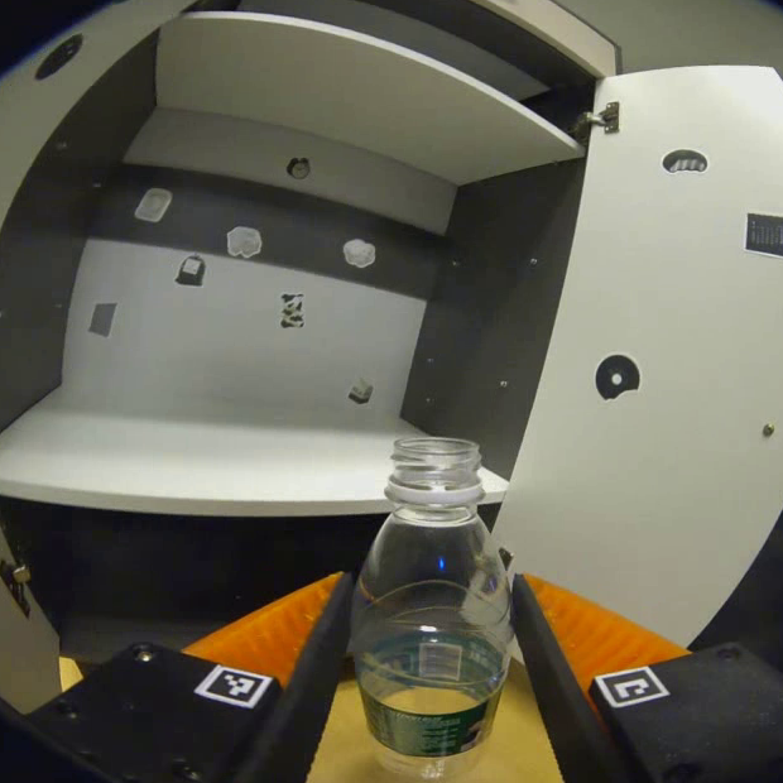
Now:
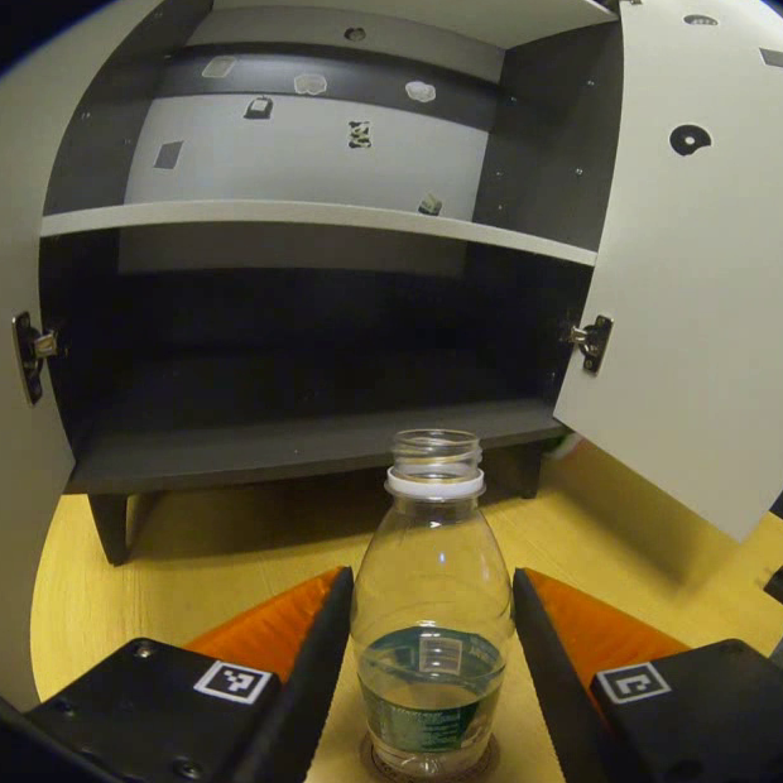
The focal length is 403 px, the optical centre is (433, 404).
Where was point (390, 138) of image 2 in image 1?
[324, 314]
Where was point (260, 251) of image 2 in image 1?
hidden
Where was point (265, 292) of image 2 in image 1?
hidden
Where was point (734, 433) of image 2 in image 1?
hidden
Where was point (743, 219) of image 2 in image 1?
[653, 486]
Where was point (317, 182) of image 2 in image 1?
[248, 365]
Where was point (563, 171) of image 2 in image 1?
[490, 377]
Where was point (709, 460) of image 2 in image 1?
hidden
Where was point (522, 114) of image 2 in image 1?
[461, 289]
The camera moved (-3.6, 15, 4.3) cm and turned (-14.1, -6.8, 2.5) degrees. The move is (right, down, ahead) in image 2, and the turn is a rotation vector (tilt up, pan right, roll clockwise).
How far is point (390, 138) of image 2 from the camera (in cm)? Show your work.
Same point in image 1: (324, 314)
Lens distortion: too large to triangulate
Depth ≈ 41.2 cm
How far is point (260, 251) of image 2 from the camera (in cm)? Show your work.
Same point in image 1: hidden, so can't triangulate
Depth ≈ 40.8 cm
